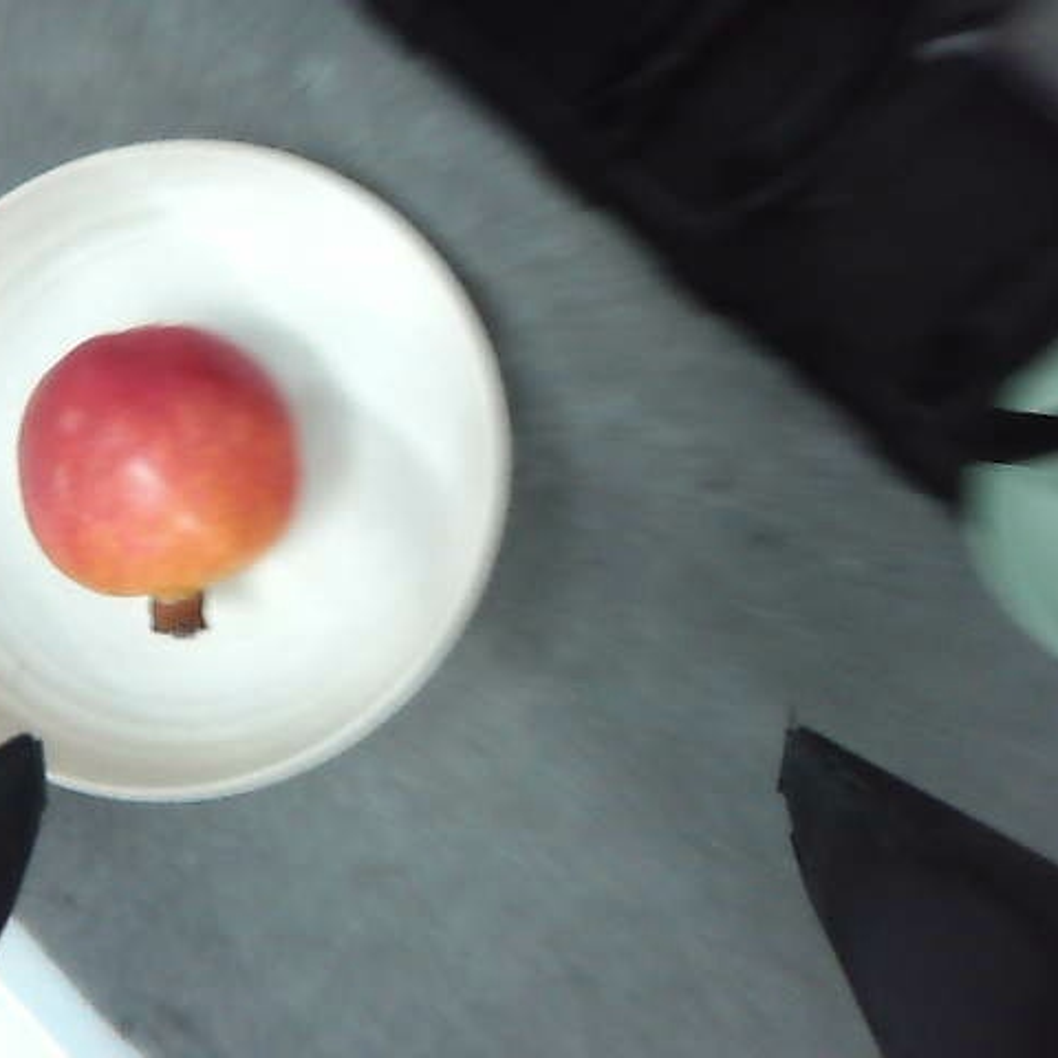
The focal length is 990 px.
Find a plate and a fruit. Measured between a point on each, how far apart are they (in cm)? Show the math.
Plate: pixel (241, 241), depth ≈ 32.9 cm
Fruit: pixel (157, 441), depth ≈ 25.8 cm
Difference in the image plane ≈ 7.3 cm
Depth difference = 32.9 - 25.8 = 7.1 cm
Distance = √(difference in the image plane² + depth difference²) = √(7.3² + 7.1²) = 10.2 cm
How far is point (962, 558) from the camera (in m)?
0.316
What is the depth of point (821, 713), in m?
0.315
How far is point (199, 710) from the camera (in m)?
0.315
